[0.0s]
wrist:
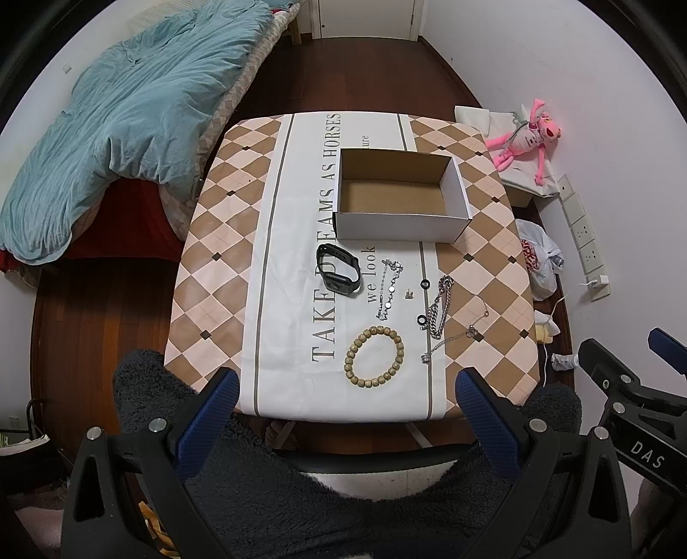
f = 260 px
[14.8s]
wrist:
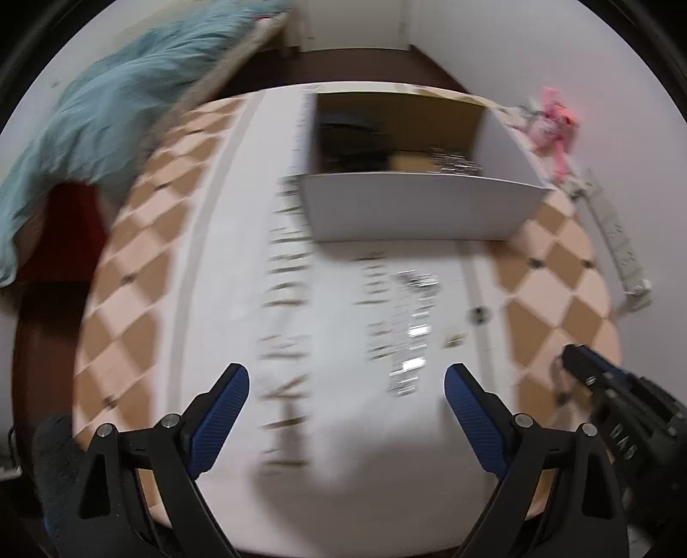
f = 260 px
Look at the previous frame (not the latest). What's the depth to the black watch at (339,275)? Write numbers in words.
three hundred twenty-seven millimetres
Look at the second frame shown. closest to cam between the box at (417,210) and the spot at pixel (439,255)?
the box at (417,210)
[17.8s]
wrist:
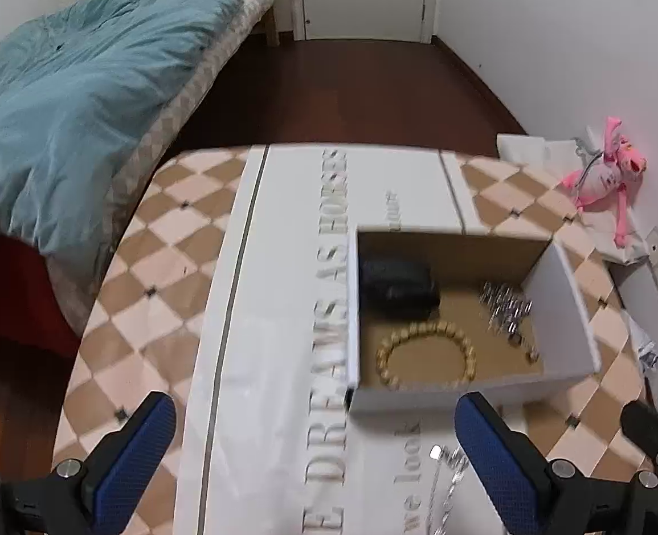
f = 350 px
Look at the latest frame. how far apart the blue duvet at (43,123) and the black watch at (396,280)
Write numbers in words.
four hundred forty-one millimetres
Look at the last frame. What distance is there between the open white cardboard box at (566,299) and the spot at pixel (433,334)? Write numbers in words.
one hundred seventeen millimetres
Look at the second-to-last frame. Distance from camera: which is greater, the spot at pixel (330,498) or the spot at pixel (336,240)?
the spot at pixel (336,240)
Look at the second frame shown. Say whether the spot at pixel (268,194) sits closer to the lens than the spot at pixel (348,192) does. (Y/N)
N
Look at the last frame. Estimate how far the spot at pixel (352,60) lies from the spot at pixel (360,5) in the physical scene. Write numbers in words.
five hundred forty-nine millimetres
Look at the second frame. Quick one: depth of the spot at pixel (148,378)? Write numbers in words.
one hundred fifty-eight millimetres
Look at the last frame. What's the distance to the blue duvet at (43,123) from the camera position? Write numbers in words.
two hundred ninety-four millimetres
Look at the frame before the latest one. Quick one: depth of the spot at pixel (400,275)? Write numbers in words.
one hundred ninety millimetres
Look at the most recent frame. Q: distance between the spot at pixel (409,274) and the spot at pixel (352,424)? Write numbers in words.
one hundred eighteen millimetres
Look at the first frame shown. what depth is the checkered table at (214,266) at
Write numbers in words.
three hundred sixty-five millimetres
